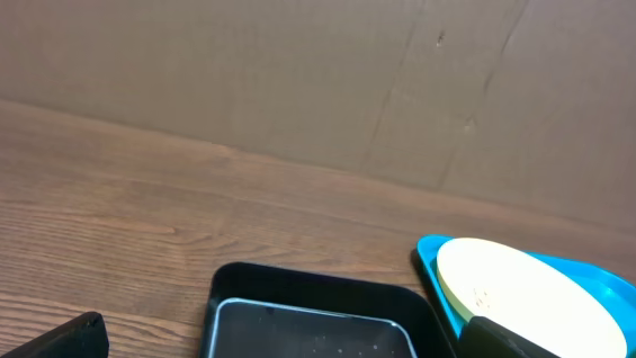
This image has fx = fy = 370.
Query: The gripper should point straight at the wet black tray located at [318, 339]. How far must it move in each in-plane direction in mm? Leave out the unit. Positive means right and up.
Result: (+28, -162)
Query: How much further along its pointing direction must the tool tip go to reach the level of the wet black tray located at [318, 339] in mm? Leave out the unit.
Result: 152
